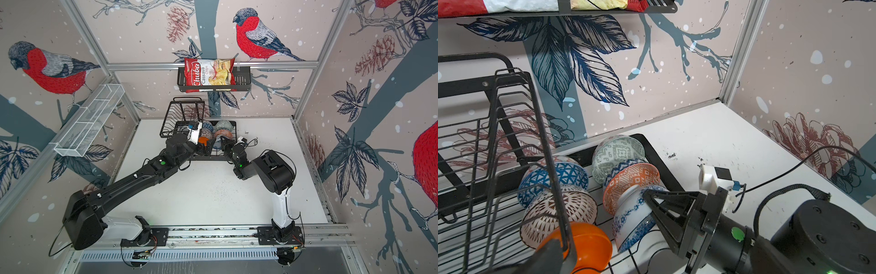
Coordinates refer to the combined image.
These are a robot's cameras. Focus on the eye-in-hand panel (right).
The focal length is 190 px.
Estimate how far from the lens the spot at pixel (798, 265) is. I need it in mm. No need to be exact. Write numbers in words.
one hundred sixty millimetres
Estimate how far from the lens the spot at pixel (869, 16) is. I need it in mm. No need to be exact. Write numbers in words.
four hundred thirty-two millimetres
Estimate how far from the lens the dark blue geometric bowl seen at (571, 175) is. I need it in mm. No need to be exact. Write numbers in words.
three hundred forty-five millimetres
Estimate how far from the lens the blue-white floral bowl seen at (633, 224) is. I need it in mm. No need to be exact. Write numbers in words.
two hundred sixty-three millimetres
